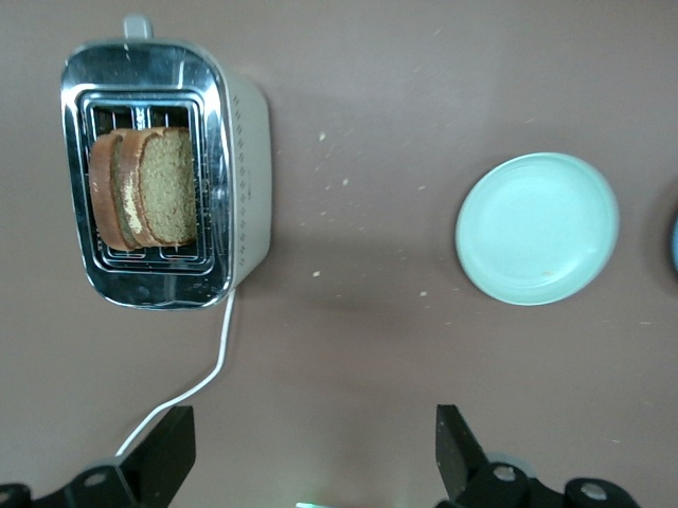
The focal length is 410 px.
Q1. I want to add a text label beside the bread slice at pixel (156, 156) on its side away from the gripper. Should it go to the right or left of the bread slice at pixel (156, 156)?
A1. left

Q2. Judged from the camera's view, is the sentence 'the bread slice at pixel (156, 156) is not on the gripper's right' false or true?
A2. true

Q3. Would a small move of the gripper to the camera's left take it farther from the toaster at pixel (138, 79)?
A3. no

Q4. If you index the photo as a matrix with rows counted from the top, does the bread slice at pixel (156, 156) sit in a later row than the toaster at pixel (138, 79)?
A4. yes

Q5. To crop the toaster at pixel (138, 79) out of the photo while keeping the bread slice at pixel (156, 156), which edge should you trim from: bottom or top?
A5. top

